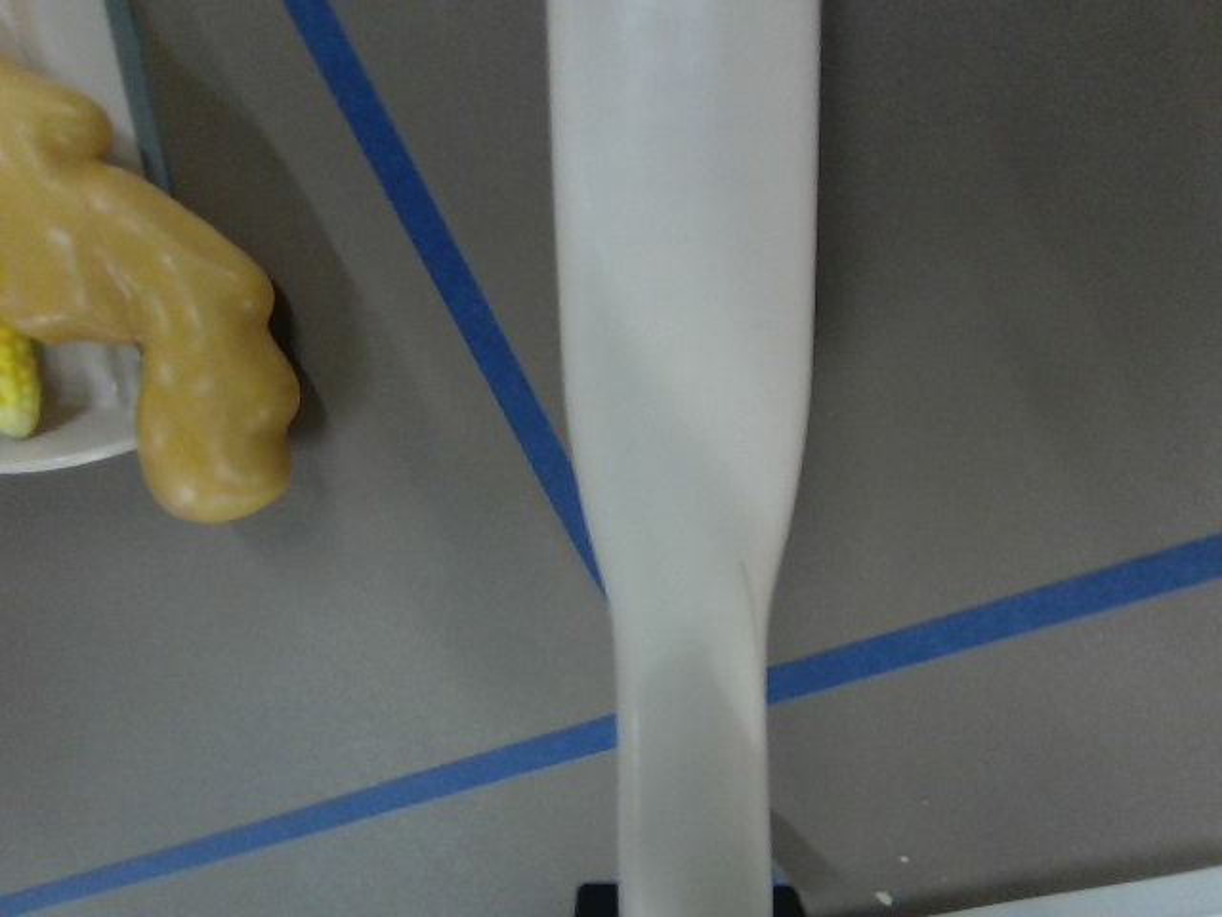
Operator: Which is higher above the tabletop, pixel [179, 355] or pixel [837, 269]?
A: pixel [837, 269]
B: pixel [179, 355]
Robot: B
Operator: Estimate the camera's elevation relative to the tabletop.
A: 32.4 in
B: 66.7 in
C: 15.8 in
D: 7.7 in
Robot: D
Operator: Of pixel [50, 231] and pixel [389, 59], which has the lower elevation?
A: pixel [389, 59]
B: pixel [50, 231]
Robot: A
